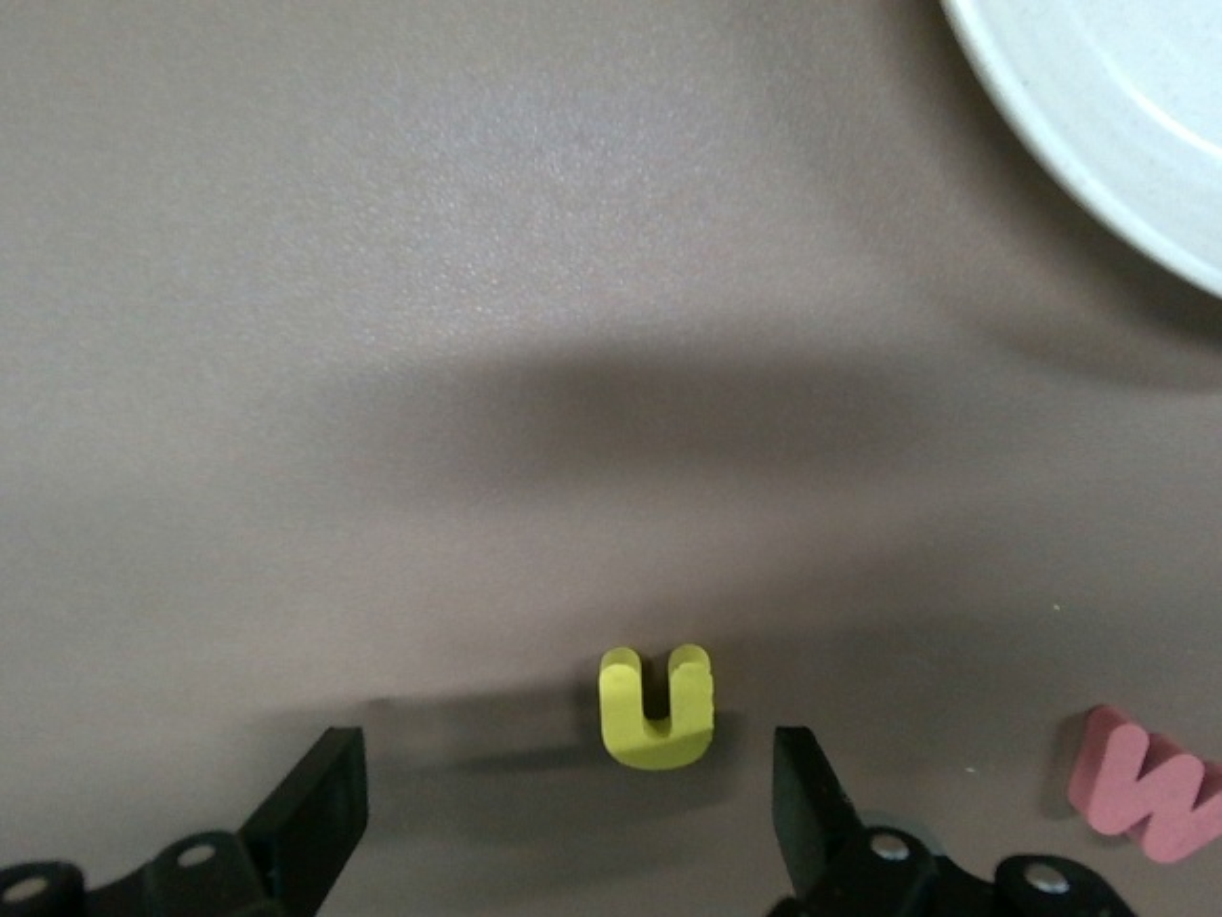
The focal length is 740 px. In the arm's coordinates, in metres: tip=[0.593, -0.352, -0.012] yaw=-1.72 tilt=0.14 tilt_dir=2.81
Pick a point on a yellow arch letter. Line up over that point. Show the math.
Yellow arch letter: at (655, 746)
Where the gripper would land: (570, 746)
Error right in the image ≈ 0.019 m
Error up in the image ≈ 0.006 m
Image right, in the arm's axes = (cos(yaw), sin(yaw)) = (cos(-1.72), sin(-1.72)) = (-0.149, -0.989)
Image up, in the arm's axes = (-sin(yaw), cos(yaw)) = (0.989, -0.149)
Move = error right * image right + error up * image up = 0.019 * (-0.149, -0.989) + 0.006 * (0.989, -0.149) = (0.003, -0.020) m
Target = tip + move = (0.593, -0.352) + (0.003, -0.020) = (0.596, -0.372) m
Length of the move = sqrt(0.003^2 + (-0.020)^2) = 0.02022 m
Lined up before moving (within 0.02 m)? 0.02022 >= 0.02, so no
